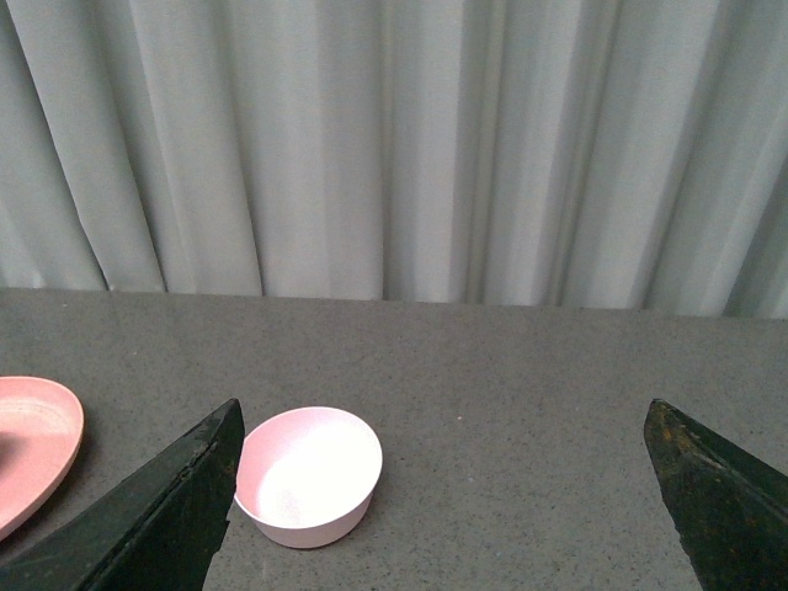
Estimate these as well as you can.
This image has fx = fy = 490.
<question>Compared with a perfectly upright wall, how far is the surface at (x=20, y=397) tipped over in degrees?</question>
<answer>54</answer>
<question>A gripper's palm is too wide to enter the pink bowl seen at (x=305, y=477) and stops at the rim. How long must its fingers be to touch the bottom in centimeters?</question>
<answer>5</answer>
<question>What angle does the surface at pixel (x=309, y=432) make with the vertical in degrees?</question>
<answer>22</answer>
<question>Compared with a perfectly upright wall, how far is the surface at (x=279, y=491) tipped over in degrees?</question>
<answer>77</answer>
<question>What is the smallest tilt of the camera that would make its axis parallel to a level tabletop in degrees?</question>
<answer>30</answer>
